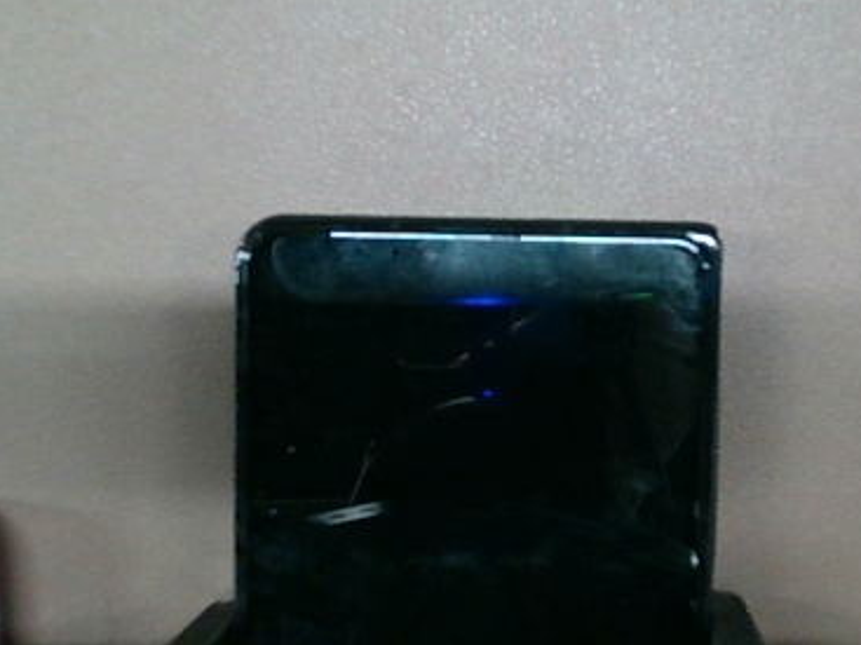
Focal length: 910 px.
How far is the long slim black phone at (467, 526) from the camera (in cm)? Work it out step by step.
True span ≈ 6.7 cm
Edge pixels: (238, 525), (711, 529)
Span in the image = √((711 - 238)² + (529 - 525)²) = 473 px
Distance from the camera = focal length × true span / span in the image = 910 × 6.7 / 473 = 12.9 cm
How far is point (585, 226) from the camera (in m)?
0.13
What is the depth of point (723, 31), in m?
0.14
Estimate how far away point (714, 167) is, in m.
0.14
